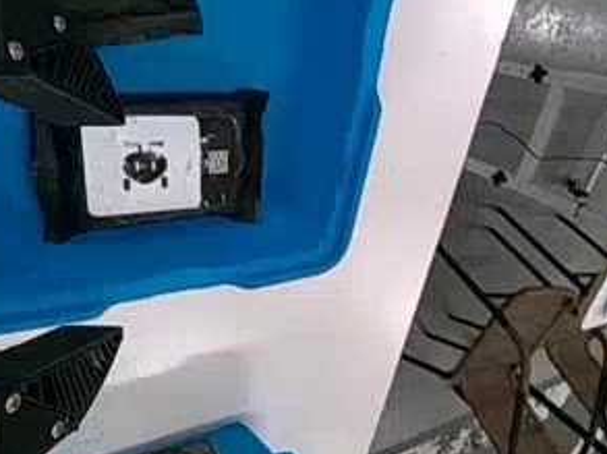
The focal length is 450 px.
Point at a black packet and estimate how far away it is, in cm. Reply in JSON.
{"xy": [139, 162], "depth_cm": 25.7}
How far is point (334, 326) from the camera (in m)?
0.471
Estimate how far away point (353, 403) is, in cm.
56.2
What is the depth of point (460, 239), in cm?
182.9
